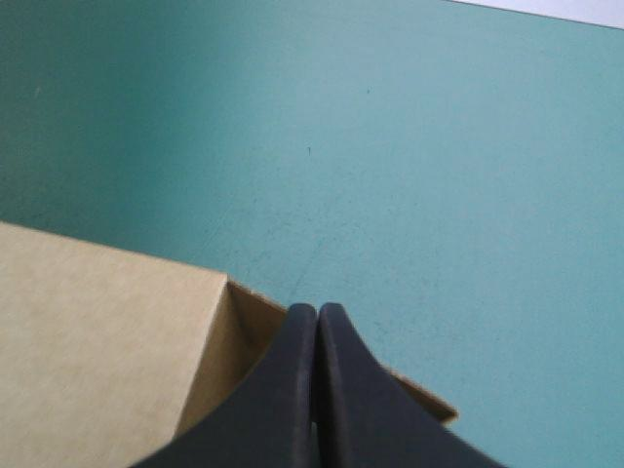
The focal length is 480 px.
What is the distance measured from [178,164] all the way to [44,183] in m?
0.109

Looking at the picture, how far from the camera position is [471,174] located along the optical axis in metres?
0.436

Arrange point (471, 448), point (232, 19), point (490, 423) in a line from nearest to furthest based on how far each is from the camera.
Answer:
point (471, 448), point (490, 423), point (232, 19)

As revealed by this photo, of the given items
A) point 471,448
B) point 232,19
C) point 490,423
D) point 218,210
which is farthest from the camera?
point 232,19

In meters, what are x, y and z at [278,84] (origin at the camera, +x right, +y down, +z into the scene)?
(-0.031, -0.121, 0.461)

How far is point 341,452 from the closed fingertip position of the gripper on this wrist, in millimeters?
59

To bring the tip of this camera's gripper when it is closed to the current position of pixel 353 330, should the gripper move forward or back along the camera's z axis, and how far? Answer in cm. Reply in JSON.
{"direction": "back", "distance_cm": 2.1}

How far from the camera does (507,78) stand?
483 millimetres

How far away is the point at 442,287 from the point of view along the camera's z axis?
39.1cm

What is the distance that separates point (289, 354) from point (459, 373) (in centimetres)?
31.1

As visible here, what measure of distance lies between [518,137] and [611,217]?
0.106 m

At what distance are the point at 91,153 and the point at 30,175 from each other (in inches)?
1.98

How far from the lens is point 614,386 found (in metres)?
0.368

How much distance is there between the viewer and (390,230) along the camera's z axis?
1.339 feet

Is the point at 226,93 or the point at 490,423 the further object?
the point at 226,93

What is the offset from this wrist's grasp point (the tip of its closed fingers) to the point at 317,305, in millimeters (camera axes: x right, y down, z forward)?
(4, 42, 256)

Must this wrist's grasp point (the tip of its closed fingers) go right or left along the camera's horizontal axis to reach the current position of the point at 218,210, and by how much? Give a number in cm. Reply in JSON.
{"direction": "left", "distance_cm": 7.9}

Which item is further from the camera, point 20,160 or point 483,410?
point 20,160

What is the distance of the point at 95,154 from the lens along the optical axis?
0.419 m

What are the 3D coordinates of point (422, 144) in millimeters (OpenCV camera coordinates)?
(103, -62, 445)

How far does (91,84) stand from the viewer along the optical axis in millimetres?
447

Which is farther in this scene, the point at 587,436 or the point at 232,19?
the point at 232,19

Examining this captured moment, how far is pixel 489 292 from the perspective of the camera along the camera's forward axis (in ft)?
1.284

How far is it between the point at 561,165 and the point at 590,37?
16.9 cm

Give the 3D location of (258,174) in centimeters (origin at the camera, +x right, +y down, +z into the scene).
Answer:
(-4.6, -3.3, 42.1)

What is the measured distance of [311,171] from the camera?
426mm

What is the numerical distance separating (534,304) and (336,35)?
0.313 m
